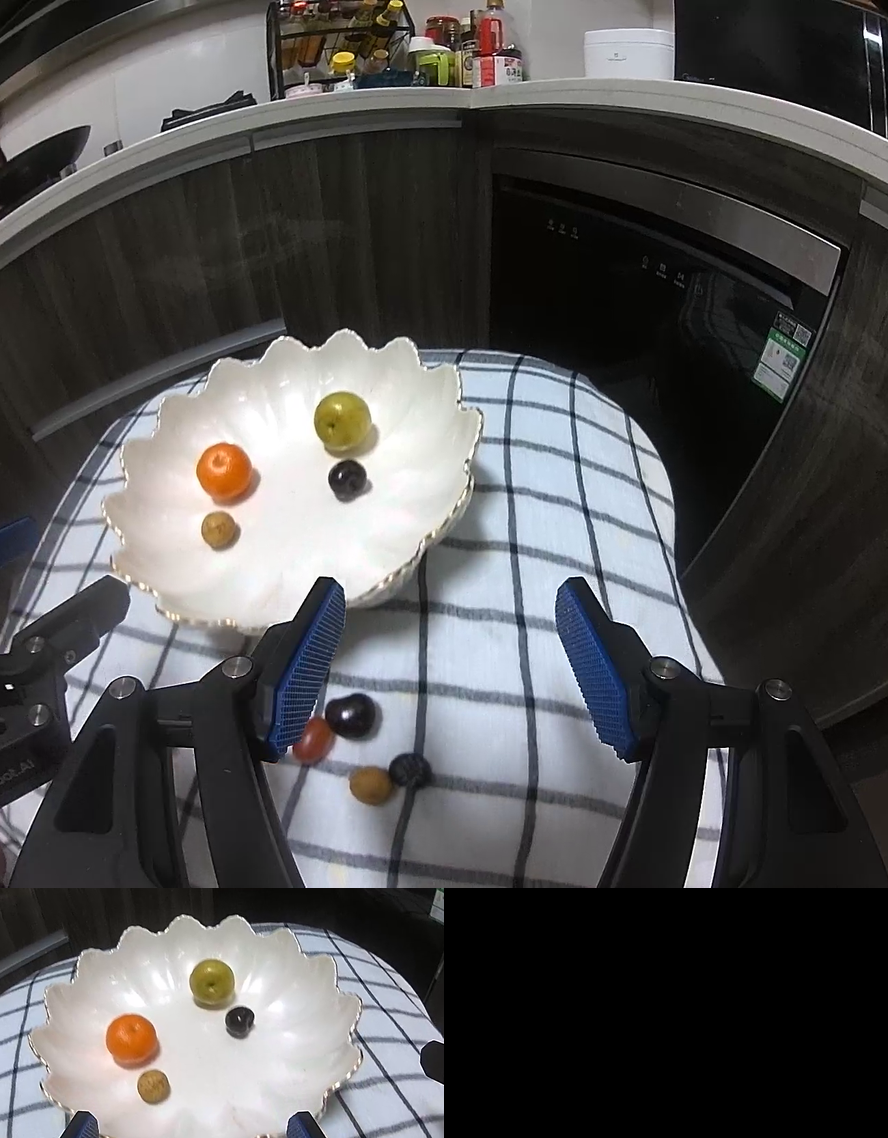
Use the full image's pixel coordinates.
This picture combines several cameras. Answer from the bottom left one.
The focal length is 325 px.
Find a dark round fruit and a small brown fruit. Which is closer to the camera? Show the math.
Dark round fruit: at (240, 1022), depth ≈ 30.2 cm
Small brown fruit: at (153, 1086), depth ≈ 25.6 cm
Comparison: 25.6 < 30.2
Closer: small brown fruit
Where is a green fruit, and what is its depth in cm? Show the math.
Position in the image: (211, 982)
Edges: (211, 958), (211, 1009)
Span in pixels = 1009 - 958 = 51 px
True span ≈ 5.2 cm
Distance from the camera = focal length · true span / span in pixels = 325 · 5.2 / 51 = 33.1 cm
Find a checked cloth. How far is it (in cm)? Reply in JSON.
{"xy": [381, 1053], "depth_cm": 28.7}
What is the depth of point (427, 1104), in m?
0.238
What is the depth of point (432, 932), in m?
0.420
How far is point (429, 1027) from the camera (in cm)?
30.1
